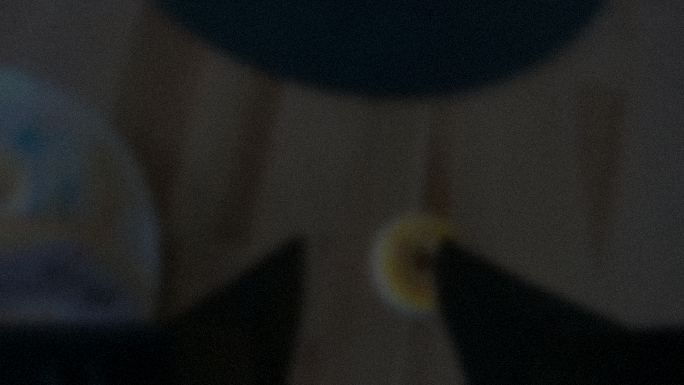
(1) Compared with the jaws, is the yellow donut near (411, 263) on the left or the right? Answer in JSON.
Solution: {"answer": "right"}
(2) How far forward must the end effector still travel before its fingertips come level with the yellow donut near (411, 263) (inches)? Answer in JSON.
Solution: {"answer_in": 2.3}
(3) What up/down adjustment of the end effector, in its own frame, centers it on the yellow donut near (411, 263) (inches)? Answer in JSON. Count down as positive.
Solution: {"down_in": 1.5}
